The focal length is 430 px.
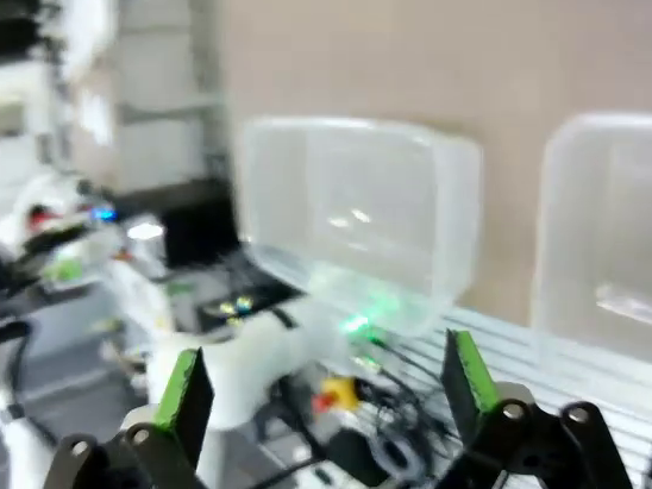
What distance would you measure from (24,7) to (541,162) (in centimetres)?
436.9

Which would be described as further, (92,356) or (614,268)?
(92,356)

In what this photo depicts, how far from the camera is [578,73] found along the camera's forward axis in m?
0.32

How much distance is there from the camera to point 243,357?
0.64 m

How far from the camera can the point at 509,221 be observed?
0.42 metres

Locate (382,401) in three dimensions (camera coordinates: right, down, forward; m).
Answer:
(0.114, 0.313, 0.824)

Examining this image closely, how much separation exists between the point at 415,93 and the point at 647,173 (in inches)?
10.55

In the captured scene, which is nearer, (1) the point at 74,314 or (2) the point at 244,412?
(2) the point at 244,412

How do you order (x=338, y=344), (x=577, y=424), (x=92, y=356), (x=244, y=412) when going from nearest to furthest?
(x=577, y=424)
(x=244, y=412)
(x=338, y=344)
(x=92, y=356)

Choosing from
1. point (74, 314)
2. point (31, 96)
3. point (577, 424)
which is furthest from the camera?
point (74, 314)

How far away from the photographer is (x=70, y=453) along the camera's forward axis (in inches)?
3.31

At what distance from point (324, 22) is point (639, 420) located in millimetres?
710

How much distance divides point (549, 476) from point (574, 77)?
35.5 centimetres

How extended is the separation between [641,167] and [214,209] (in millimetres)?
1660

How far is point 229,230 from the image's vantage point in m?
1.86

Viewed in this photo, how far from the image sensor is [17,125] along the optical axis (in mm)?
3363

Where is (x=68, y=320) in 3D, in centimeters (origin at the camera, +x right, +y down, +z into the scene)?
(-286.4, 84.5, 419.3)

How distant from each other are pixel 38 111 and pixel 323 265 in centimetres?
416.3

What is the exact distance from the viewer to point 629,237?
1.049 feet

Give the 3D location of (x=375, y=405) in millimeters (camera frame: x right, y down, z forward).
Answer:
(104, 331, 852)

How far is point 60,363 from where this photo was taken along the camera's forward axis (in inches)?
174.64

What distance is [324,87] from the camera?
1.905 feet

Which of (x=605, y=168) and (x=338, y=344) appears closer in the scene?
(x=605, y=168)
